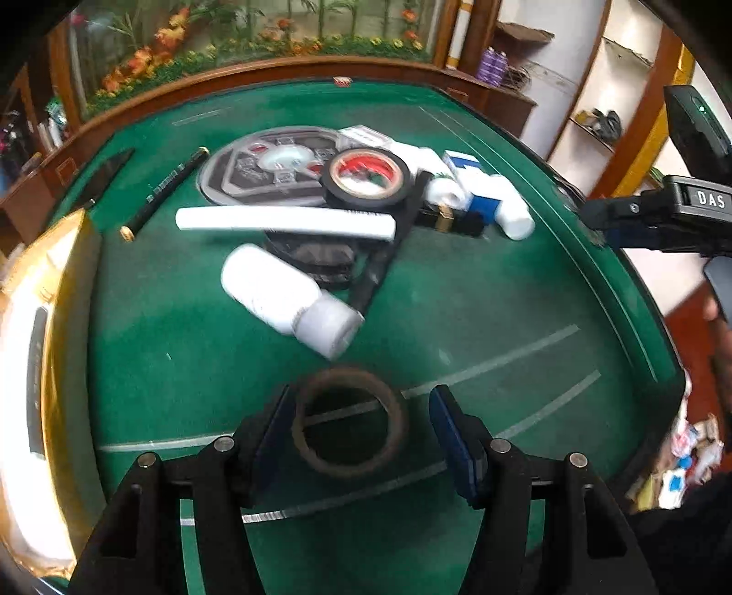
Distance, point (538,137) to point (486,219) (centimeters)? Round it. Answer in JSON.
Answer:
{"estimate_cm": 161}
Point (378,145) is how far from point (547,134) (centimeters)? Round it. Answer in JSON.
Answer:
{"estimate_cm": 161}
From this vantage point, how far off is point (547,134) (centimeters)? Round it. Answer in JSON.
Answer:
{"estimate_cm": 109}
